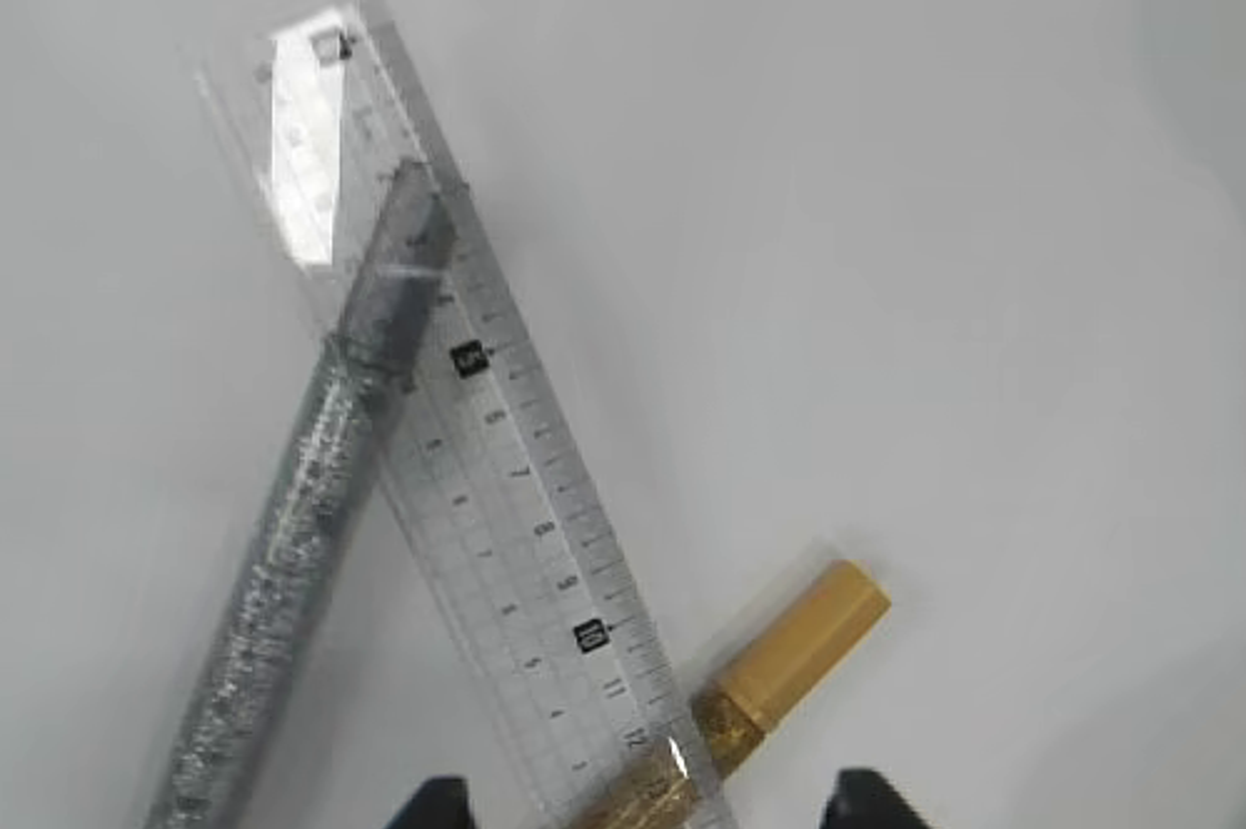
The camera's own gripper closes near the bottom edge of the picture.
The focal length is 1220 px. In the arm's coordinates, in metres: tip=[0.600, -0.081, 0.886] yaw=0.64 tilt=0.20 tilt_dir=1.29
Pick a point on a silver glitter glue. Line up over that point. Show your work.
Silver glitter glue: pixel (328, 468)
Spot straight below the gripper: (546, 540)
Gap right in the picture ≈ -0.036 m
Gap up in the picture ≈ 0.014 m
Picture right, in the arm's axes = (cos(yaw), sin(yaw)) = (cos(0.64), sin(0.64)) = (0.802, 0.597)
Picture up, in the arm's axes = (-sin(yaw), cos(yaw)) = (-0.597, 0.802)
Move = gap right × picture right + gap up × picture up = -0.036 × (0.802, 0.597) + 0.014 × (-0.597, 0.802) = (-0.037, -0.010) m
Goal = tip + move = (0.600, -0.081) + (-0.037, -0.010) = (0.563, -0.091) m
Distance to move = √((-0.037)² + (-0.010)²) = 0.038 m
Lined up to begin with (within 0.02 m)? 0.038 ≥ 0.02, so no
